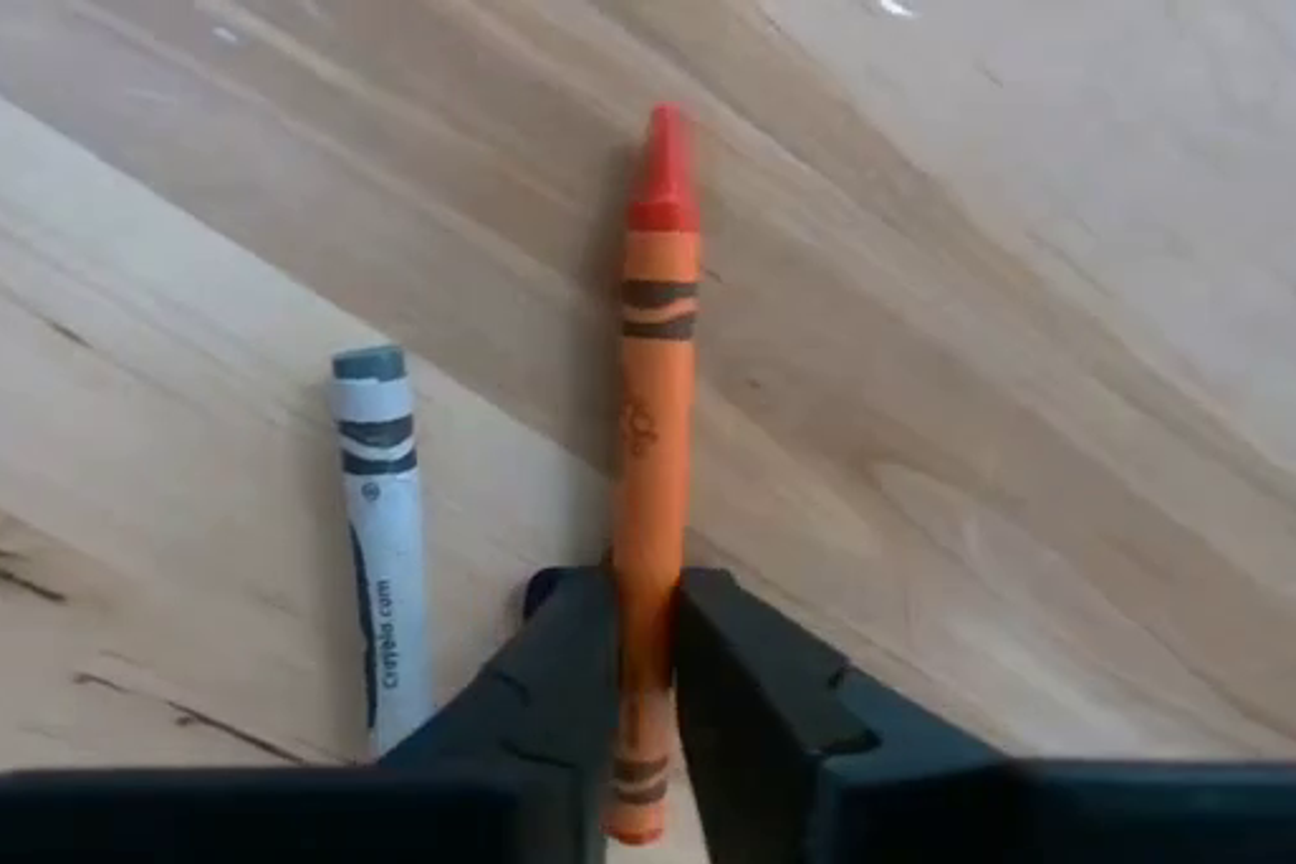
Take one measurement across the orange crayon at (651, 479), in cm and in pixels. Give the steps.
Actual size ≈ 9.2 cm
Endpoints: (637, 843), (667, 108)
Size in pixels = √((667 − 637)² + (843 − 108)²) = 736 px
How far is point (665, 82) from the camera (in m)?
0.092
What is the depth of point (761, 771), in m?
0.069
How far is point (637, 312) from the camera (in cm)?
9.1
